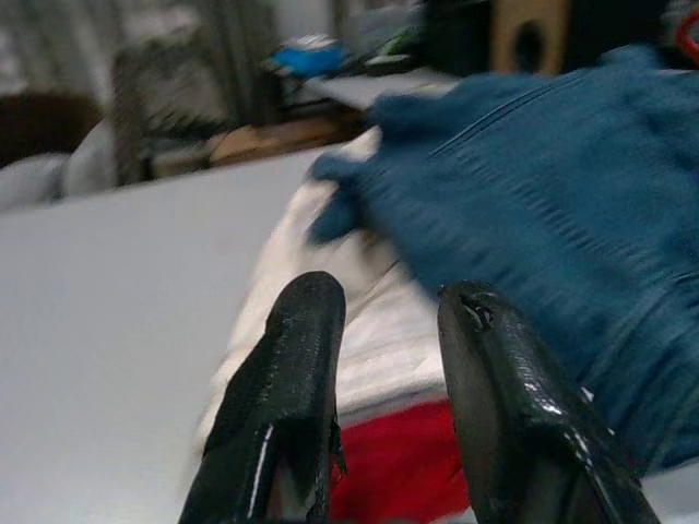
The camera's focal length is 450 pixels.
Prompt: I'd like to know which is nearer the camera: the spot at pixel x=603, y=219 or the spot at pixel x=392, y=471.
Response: spot at pixel x=392, y=471

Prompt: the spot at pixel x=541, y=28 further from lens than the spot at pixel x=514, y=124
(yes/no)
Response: Yes.

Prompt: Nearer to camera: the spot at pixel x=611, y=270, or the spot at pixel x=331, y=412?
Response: spot at pixel x=331, y=412

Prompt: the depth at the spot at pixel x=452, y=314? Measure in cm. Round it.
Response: 9

